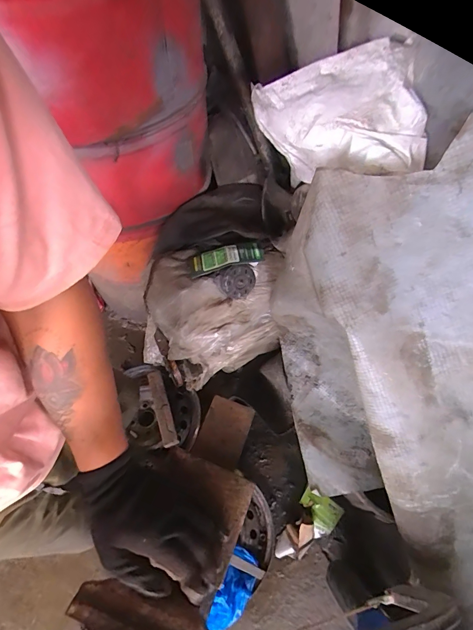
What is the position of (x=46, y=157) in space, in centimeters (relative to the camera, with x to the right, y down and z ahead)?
(-12.4, -10.3, 22.4)

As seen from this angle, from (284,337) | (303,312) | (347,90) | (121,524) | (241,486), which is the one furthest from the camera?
(284,337)

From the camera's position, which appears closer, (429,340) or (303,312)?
(429,340)

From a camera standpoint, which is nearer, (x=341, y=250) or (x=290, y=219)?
(x=341, y=250)

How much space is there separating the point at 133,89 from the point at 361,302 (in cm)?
60.9

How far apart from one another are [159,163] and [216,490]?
0.765 m

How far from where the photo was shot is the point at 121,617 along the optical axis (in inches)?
12.58

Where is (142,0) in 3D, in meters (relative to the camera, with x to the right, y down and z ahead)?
(-0.160, -0.539, 0.586)

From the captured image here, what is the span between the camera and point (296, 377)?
113.0 cm

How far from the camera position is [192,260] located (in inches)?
39.40

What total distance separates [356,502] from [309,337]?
599 mm

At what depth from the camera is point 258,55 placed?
92.9 centimetres

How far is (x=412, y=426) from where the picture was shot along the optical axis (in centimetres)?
72.8

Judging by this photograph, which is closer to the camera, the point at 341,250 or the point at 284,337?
the point at 341,250

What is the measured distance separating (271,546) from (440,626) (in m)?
0.963

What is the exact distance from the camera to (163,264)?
0.977m

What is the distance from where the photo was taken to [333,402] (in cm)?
110.7

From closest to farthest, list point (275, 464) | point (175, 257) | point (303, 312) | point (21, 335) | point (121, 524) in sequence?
point (21, 335) → point (121, 524) → point (303, 312) → point (175, 257) → point (275, 464)

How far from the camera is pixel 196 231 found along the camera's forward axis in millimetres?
1069

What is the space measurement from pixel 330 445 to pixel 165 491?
79.2cm

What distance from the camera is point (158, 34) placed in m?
0.654

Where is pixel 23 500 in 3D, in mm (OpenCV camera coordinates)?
(-294, 256, 472)

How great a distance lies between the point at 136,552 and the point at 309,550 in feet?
3.477
